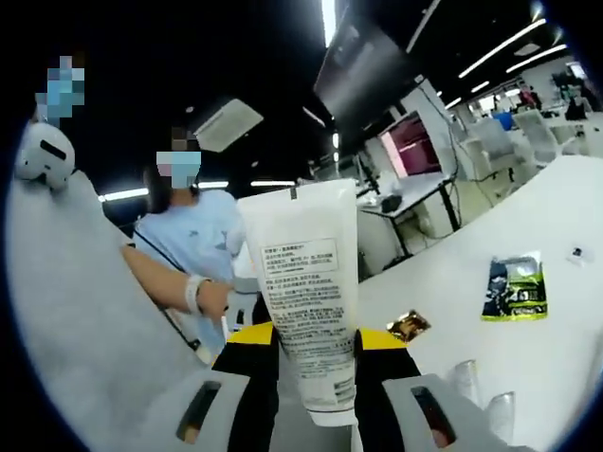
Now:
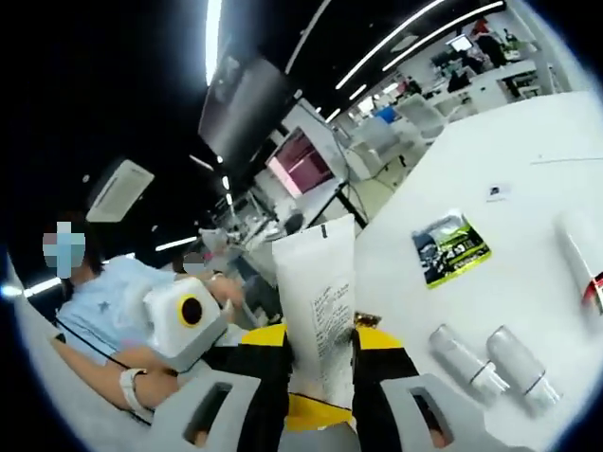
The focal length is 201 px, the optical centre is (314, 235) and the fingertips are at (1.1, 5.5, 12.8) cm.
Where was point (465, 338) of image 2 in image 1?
[482, 383]
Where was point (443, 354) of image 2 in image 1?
[459, 386]
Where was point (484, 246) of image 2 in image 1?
[544, 306]
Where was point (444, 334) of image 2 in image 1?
[468, 370]
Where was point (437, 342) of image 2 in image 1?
[461, 374]
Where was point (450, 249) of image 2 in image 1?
[516, 292]
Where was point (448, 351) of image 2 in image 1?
[465, 386]
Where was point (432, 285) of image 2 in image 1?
[486, 318]
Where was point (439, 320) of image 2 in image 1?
[474, 355]
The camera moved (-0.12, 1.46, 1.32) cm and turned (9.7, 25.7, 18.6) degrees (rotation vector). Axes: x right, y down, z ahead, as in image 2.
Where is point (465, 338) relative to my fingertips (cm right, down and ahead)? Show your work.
Match in image 1: (482, 383)
Lens distortion: too large to triangulate
Estimated depth: about 15.9 cm
Right of the camera: about 17.4 cm
Down from the camera: about 11.9 cm
From the fingertips = (right, down, depth) - fingertips = (17.4, 11.9, 15.9) - (1.1, 5.5, 12.8) = (16.3, 6.4, 3.1) cm
Would closing now pinch that exact spot? no
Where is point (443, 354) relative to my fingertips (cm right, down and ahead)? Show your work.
Match in image 1: (459, 386)
Lens distortion: too large to triangulate
Estimated depth: about 15.3 cm
Right of the camera: about 13.7 cm
Down from the camera: about 12.7 cm
From the fingertips = (right, down, depth) - fingertips = (13.7, 12.7, 15.3) - (1.1, 5.5, 12.8) = (12.6, 7.2, 2.5) cm
Would closing now pinch that exact spot? no
